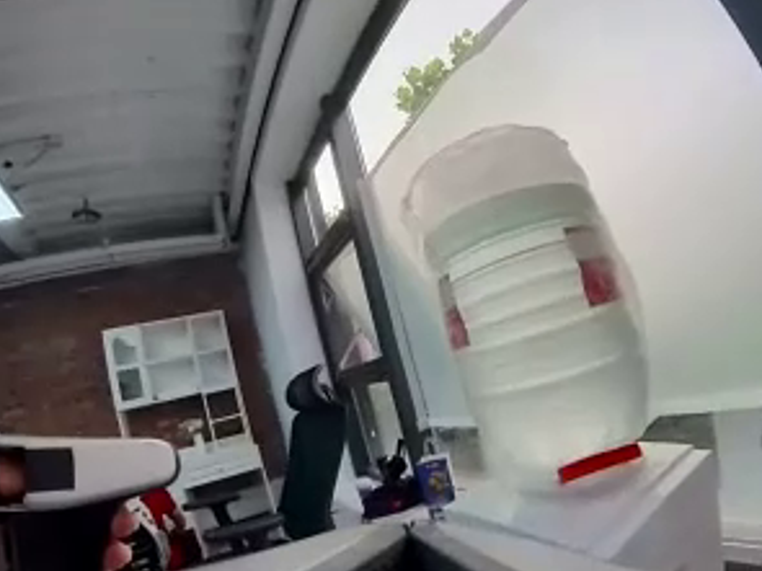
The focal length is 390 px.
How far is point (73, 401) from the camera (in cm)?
260.9
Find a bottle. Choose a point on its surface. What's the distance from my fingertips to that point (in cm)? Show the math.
Where the fingertips would meet: at (384, 517), depth ≈ 10.7 cm
Bottle: at (533, 313), depth ≈ 43.0 cm
Forward = object depth − fingertip depth = 43.0 − 10.7 = 32.3 cm
Right of the fingertips ≈ 14.8 cm
Down from the fingertips ≈ -7.5 cm
Straight-line distance = √(forward² + right² + down²) = √(32.3² + 14.8² + (-7.5)²) = 36.3 cm
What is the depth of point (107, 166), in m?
2.185
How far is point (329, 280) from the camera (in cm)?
261.4
